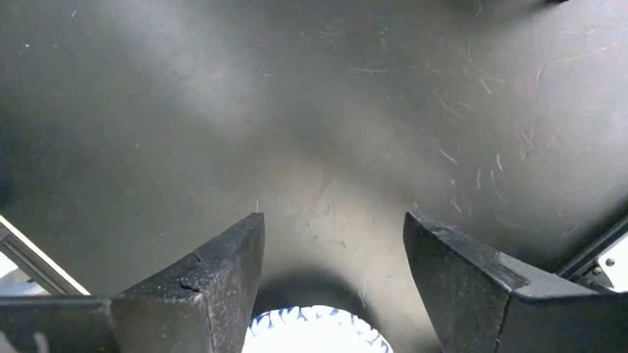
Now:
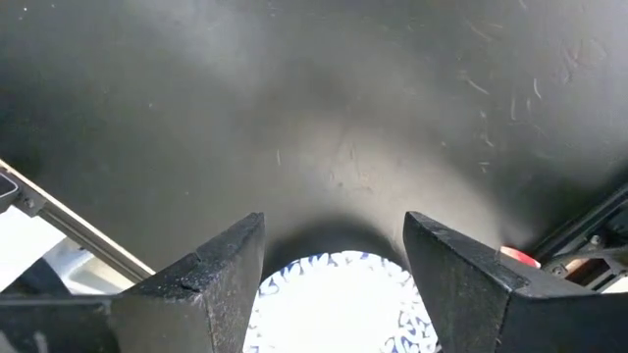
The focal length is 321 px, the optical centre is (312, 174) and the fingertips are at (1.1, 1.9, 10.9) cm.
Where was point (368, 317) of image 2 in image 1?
out of view
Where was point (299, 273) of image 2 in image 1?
[268, 326]
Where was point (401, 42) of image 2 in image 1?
[384, 108]
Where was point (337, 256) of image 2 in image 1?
[307, 310]
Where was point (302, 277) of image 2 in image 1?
[271, 330]
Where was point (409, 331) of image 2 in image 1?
out of view
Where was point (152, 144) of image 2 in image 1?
[131, 183]
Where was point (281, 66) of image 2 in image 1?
[271, 117]
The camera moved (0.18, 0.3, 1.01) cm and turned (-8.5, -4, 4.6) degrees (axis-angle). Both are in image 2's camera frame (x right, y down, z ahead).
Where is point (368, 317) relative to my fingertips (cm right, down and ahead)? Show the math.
Match in image 1: out of view, so can't triangulate
Depth by eye ≈ 30.9 cm
Right of the camera = (x - centre x) × depth / focal length = (368 - 312) × 30.9 / 321 = 5.4 cm
Down from the camera = (y - centre y) × depth / focal length = (317 - 174) × 30.9 / 321 = 13.8 cm
From the fingertips = (right, down, depth) - fingertips = (5.4, 13.8, 30.9) - (1.1, 1.9, 10.9) = (4.3, 11.9, 20.0) cm
Would the fingertips close on that exact spot? no
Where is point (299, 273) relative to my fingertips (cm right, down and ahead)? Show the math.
Match in image 1: (268, 326)
Lens distortion: small
With the camera's turn undone = (268, 326) rotated by (8.5, 4, -4.6) degrees = (302, 272)
Disparity in x = 302 - 299 = 3 px, too small to triangulate
Depth by eye ≈ 27.4 cm
Right of the camera = (x - centre x) × depth / focal length = (299 - 312) × 27.4 / 321 = -1.1 cm
Down from the camera = (y - centre y) × depth / focal length = (273 - 174) × 27.4 / 321 = 8.5 cm
From the fingertips = (right, down, depth) - fingertips = (-1.1, 8.5, 27.4) - (1.1, 1.9, 10.9) = (-2.2, 6.6, 16.5) cm
Would the fingertips close on that exact spot? no
